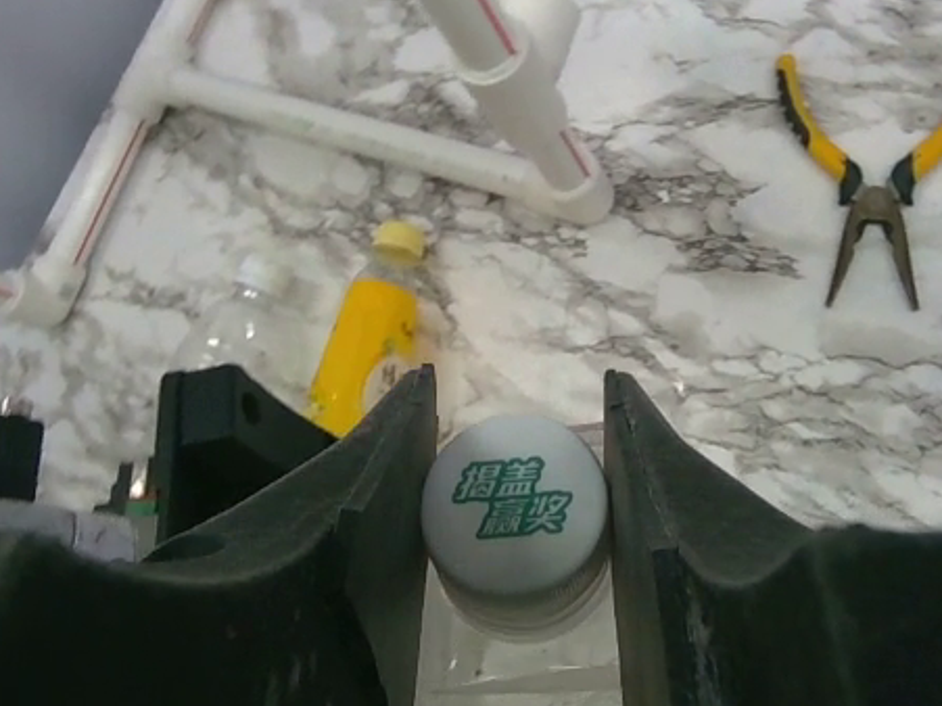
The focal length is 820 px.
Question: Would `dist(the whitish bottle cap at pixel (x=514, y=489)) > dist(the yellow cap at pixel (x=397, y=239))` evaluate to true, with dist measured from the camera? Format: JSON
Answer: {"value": "no"}

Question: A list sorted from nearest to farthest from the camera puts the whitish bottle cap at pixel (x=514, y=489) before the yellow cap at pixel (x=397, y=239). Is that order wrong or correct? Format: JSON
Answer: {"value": "correct"}

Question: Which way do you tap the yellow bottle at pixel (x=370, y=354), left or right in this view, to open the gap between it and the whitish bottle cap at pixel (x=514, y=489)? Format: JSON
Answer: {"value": "left"}

